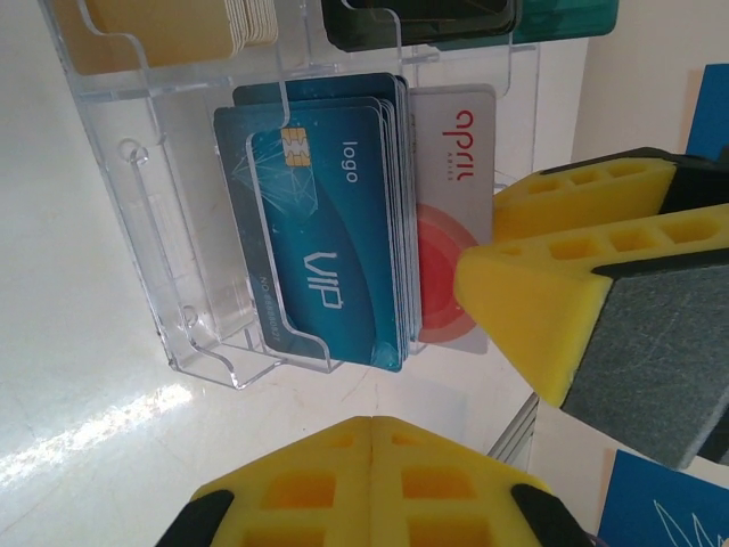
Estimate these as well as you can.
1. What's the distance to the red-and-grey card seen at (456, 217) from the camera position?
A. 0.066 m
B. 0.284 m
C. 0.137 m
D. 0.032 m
C
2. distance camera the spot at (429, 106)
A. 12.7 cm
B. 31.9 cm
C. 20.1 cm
A
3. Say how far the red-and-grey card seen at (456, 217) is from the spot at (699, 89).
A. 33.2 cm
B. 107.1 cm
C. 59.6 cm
C
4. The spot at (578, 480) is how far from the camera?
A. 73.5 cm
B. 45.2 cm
A
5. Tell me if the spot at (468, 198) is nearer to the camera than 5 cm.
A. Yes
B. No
B
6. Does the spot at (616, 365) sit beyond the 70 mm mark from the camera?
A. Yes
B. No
A
